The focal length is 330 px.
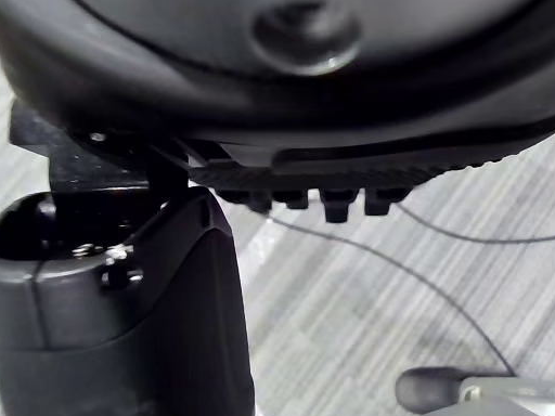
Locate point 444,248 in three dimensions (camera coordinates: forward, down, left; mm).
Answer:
(567, 72, -293)

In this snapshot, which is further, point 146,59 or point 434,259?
point 434,259

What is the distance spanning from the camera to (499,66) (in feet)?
0.143

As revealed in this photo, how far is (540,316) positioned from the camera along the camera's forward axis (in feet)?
1.682

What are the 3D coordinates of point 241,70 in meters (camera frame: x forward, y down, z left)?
(0.045, -0.018, 0.005)

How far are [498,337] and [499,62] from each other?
0.618 meters

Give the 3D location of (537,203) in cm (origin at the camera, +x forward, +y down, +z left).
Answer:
(56.3, -0.8, -45.0)

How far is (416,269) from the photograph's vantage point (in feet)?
1.851

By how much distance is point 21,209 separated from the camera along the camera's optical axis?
0.174 ft

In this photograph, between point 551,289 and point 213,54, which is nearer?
point 213,54

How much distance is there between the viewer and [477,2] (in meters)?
0.040

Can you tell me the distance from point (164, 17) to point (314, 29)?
0.018 metres

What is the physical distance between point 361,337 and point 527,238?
32.8 centimetres

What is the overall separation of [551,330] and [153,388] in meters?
0.666

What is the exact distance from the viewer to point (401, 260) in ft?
1.878

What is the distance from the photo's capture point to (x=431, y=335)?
0.527 metres

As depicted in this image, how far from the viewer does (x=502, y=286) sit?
0.535 m

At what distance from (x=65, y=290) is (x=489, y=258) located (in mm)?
644

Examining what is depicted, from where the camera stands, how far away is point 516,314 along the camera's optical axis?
519 millimetres

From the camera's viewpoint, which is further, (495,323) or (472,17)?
(495,323)

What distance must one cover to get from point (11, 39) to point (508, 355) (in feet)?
2.181
